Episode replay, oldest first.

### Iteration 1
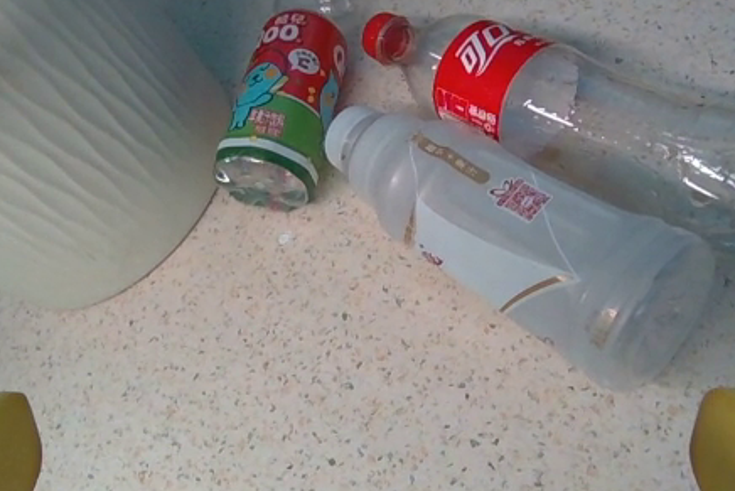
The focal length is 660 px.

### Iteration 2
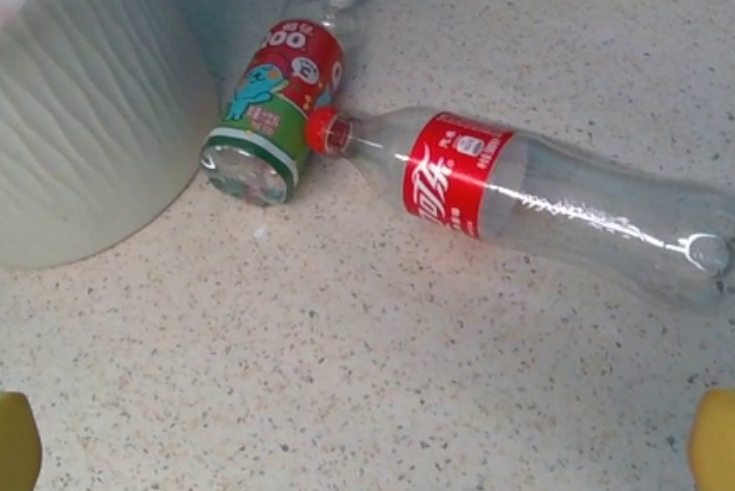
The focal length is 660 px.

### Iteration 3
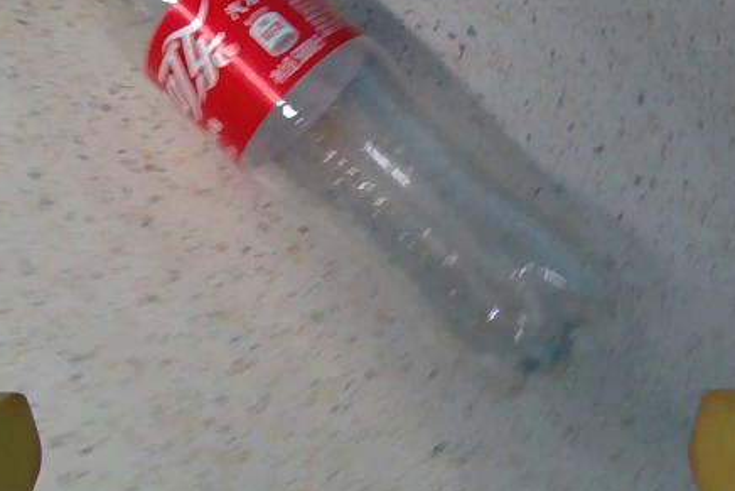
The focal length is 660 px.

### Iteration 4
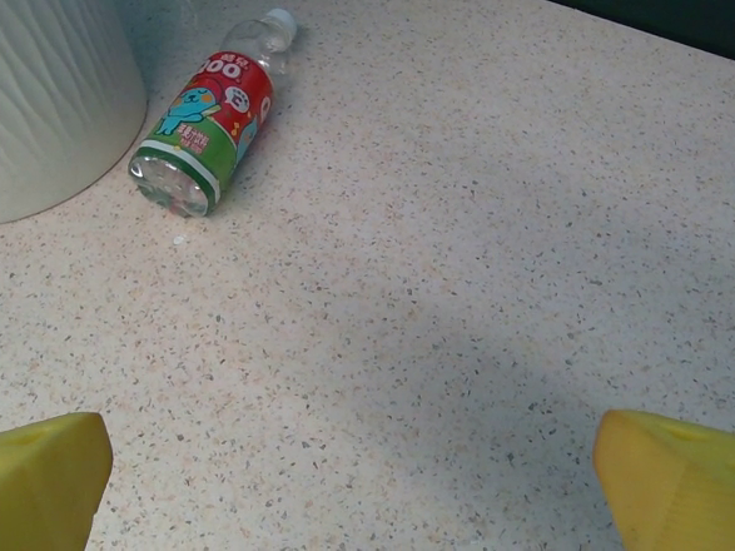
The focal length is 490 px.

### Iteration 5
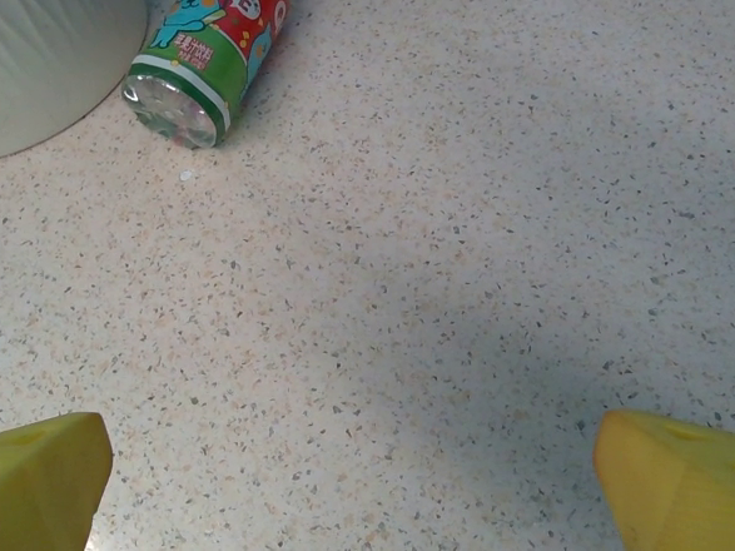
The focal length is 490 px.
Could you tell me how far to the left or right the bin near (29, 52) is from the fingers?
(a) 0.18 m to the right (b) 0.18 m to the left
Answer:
(b)
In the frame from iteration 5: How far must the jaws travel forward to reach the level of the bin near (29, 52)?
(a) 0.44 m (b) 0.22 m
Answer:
(b)
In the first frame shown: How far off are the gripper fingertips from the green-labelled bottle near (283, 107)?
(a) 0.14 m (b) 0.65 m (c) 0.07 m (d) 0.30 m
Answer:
(d)
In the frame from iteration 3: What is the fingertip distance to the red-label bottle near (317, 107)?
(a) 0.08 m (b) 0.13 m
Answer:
(b)
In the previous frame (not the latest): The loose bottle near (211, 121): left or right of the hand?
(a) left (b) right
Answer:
(a)
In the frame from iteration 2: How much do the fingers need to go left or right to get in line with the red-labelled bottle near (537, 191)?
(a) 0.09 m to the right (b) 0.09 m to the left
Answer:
(a)
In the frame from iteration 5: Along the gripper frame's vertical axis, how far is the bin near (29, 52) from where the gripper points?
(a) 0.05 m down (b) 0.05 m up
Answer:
(b)
